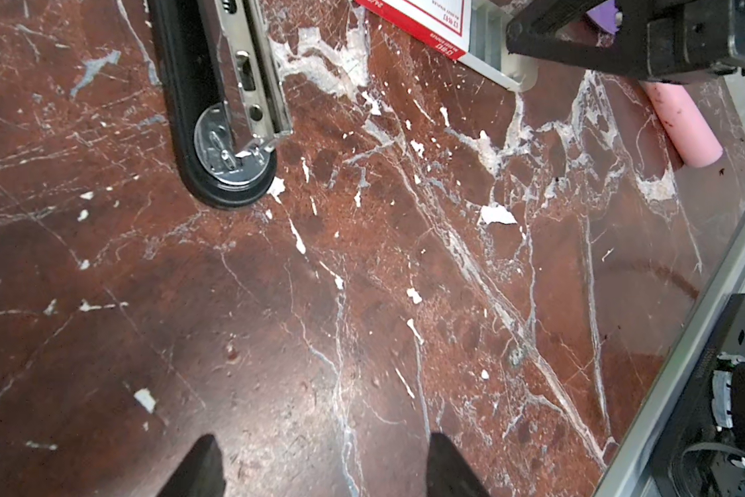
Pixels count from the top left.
**how much distance between gripper fingers and the pink handle
(in centimetres) Roughly is fine. Leave out the unit.**
40

